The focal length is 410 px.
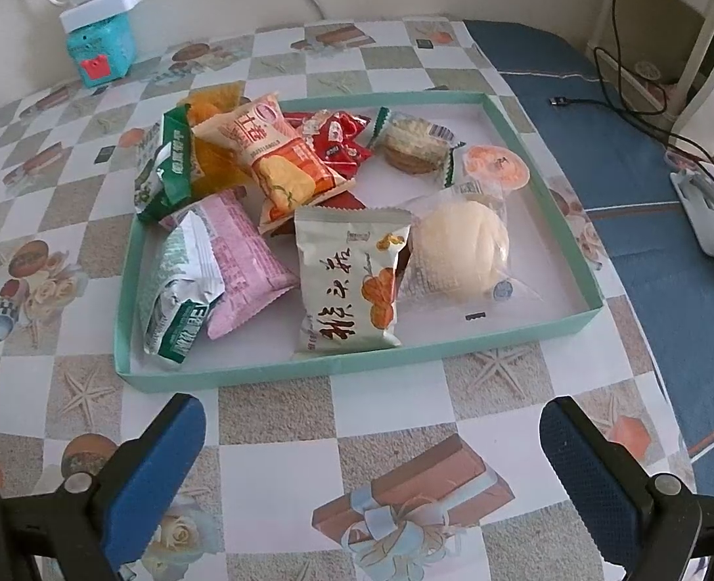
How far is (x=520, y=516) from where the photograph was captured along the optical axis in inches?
7.10

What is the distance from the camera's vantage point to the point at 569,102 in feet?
1.250

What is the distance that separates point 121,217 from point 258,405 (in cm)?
20.2

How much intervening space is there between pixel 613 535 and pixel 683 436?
22.6 cm

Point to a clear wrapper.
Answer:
(461, 246)

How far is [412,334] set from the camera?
23.9 centimetres

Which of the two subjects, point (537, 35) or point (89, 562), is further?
point (537, 35)

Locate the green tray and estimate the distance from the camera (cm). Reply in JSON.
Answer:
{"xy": [362, 360], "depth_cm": 20.9}

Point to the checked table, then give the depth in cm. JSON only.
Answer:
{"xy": [395, 440], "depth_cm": 20.9}

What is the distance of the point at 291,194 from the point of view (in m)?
0.237

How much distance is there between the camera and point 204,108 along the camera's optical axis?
0.268 metres

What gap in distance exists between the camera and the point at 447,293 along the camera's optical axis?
9.30 inches

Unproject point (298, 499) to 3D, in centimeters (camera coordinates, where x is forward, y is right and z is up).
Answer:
(19.1, -3.1, -11.0)

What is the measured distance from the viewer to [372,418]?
0.710 ft

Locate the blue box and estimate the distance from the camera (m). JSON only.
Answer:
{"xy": [100, 46], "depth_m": 0.367}

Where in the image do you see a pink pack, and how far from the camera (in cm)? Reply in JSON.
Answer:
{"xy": [244, 256], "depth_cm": 22.6}

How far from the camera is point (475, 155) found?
0.268m

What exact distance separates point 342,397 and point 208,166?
18.0 centimetres

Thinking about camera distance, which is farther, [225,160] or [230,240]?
[225,160]

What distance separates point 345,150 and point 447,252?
118mm

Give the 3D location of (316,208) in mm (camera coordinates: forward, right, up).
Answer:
(223, -23, 46)

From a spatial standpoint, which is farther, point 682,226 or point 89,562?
point 682,226
